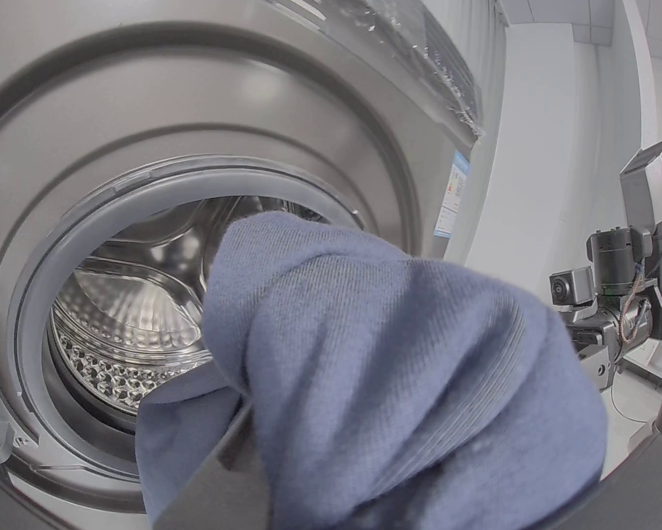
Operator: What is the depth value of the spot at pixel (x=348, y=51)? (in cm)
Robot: The camera is 13.5 centimeters from the spot at pixel (x=348, y=51).
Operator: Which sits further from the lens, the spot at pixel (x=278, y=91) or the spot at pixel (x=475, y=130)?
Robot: The spot at pixel (x=475, y=130) sits farther back.
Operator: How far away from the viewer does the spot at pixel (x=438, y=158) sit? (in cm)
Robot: Its depth is about 25.5 centimeters.
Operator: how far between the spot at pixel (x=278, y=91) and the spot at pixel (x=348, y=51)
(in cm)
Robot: Somewhere around 6.0 centimeters.
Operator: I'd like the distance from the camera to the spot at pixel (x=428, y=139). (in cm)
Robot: Approximately 22.9 centimeters.
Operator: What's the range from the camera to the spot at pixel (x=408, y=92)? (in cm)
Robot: About 18.6 centimeters.
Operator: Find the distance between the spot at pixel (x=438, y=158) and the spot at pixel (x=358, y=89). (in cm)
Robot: Looks like 14.2 centimeters.
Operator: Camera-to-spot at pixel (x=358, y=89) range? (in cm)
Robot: Its depth is about 15.4 centimeters.
